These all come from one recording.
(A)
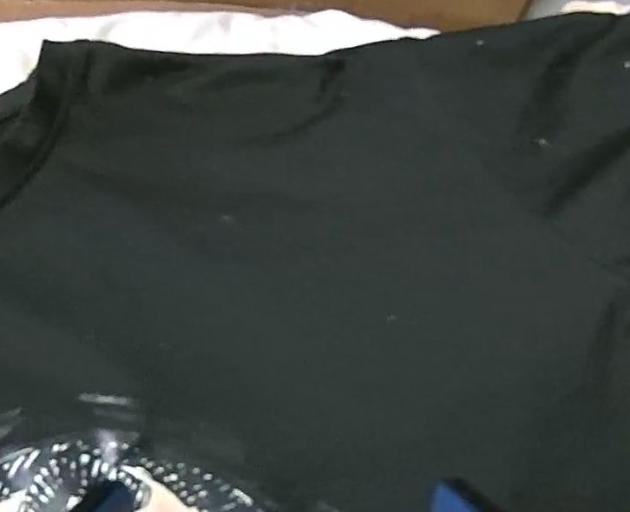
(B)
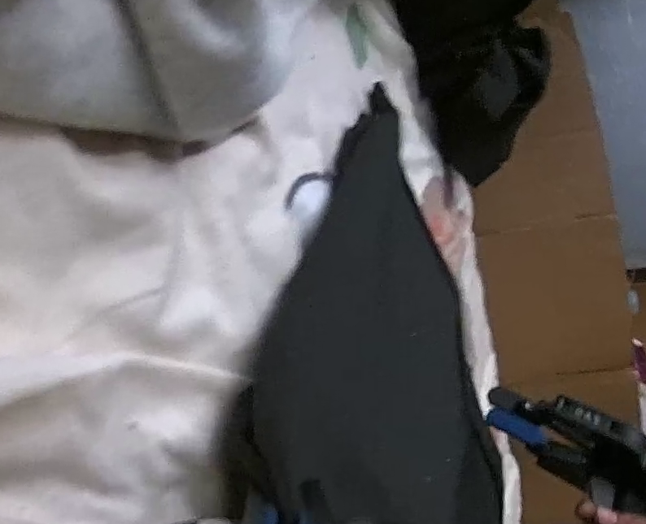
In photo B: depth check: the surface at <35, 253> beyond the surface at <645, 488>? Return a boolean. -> false
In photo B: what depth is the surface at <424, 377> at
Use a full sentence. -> Relative to the camera, the surface at <424, 377> sits at a depth of 35.9 centimeters.
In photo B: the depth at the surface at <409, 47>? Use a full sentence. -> The distance from the camera to the surface at <409, 47> is 49.2 centimeters.
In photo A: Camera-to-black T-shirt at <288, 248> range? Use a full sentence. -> The depth of the black T-shirt at <288, 248> is 24.1 centimeters.
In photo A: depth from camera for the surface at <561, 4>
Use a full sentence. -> The camera is separated from the surface at <561, 4> by 39.7 centimeters.
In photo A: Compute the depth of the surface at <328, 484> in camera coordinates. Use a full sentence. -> The surface at <328, 484> is at a depth of 19.3 centimeters.
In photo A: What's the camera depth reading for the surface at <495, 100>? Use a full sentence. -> The range from the camera to the surface at <495, 100> is 31.2 centimeters.
